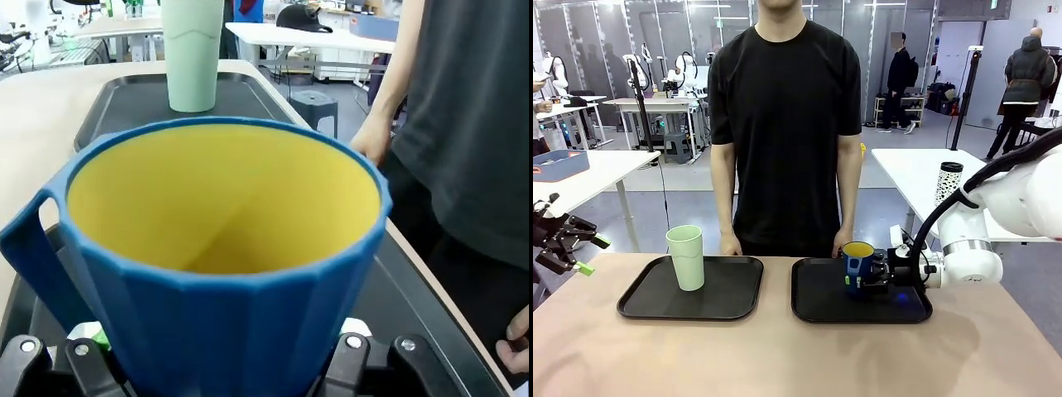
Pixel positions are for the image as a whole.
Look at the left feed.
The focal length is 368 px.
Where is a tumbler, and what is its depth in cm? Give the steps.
Location: (191, 53)
Endpoints: (164, 54), (218, 54)
Span in the image = 218 - 164 = 54 px
Actual span: about 7.4 cm
Distance = focal length * actual span / span in the image = 368 * 7.4 / 54 = 50.4 cm
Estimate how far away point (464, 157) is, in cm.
31.9
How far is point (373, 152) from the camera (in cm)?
55.4
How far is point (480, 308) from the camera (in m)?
0.32
